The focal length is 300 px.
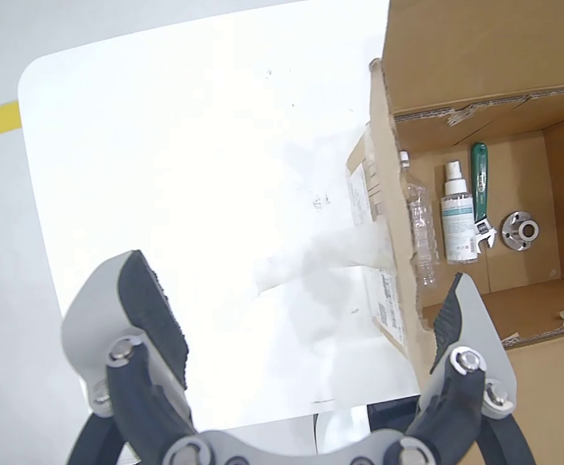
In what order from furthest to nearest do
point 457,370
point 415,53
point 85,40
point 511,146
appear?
point 85,40
point 511,146
point 415,53
point 457,370

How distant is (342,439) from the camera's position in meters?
0.711

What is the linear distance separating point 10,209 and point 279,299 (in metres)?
1.187

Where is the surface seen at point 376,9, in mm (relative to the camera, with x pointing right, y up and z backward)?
(133, 314, -427)

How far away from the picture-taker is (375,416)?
72.1cm

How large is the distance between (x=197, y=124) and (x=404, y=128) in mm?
285

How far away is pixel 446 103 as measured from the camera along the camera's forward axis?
0.837ft

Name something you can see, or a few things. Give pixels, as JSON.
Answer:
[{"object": "bottle", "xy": [420, 230]}]

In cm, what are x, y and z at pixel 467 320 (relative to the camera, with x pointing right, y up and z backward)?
(6.3, -3.0, -9.5)

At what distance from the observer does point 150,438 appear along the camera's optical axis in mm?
67

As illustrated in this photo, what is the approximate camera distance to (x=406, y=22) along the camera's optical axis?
0.616 ft

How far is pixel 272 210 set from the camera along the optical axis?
0.433 meters

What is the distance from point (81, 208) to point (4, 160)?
98.9cm

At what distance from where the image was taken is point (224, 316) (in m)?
0.434

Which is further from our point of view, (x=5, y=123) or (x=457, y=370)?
(x=5, y=123)

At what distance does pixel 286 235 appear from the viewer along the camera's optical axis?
0.432 meters

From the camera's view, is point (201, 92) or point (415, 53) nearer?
point (415, 53)

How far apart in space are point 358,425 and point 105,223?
0.723m
